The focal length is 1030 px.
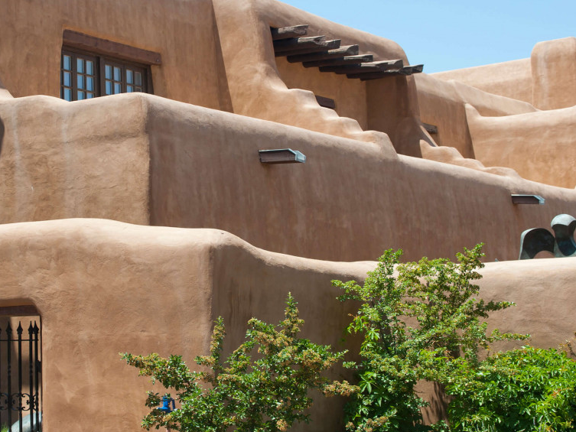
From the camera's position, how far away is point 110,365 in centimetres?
897

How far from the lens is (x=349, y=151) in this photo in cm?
1576

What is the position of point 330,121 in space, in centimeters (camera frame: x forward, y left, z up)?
(1761, -71, 162)

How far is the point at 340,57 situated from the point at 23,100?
8656mm

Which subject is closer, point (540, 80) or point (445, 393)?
point (445, 393)

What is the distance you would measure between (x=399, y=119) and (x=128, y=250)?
44.6 feet

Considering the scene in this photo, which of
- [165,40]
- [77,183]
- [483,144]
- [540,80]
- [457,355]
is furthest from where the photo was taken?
[540,80]

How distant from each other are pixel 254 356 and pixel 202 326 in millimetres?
922

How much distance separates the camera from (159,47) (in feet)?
58.4

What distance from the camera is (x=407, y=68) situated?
21.3m

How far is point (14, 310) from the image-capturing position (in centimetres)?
945

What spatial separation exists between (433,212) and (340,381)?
8.34 meters

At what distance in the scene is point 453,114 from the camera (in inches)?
965

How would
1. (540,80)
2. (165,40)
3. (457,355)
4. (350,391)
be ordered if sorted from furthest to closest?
(540,80), (165,40), (457,355), (350,391)

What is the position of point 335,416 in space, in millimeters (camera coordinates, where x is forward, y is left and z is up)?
(10360, -462, -1987)

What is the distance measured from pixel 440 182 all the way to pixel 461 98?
8.13 m

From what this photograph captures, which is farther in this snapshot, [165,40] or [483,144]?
[483,144]

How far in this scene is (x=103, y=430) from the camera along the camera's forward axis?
29.3ft

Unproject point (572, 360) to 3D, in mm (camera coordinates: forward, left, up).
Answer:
(10368, -2751, -1402)

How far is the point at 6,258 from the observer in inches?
370

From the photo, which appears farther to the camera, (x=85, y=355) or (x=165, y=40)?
(x=165, y=40)

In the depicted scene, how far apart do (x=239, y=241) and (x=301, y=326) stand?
112 centimetres

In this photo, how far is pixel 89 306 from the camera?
905cm
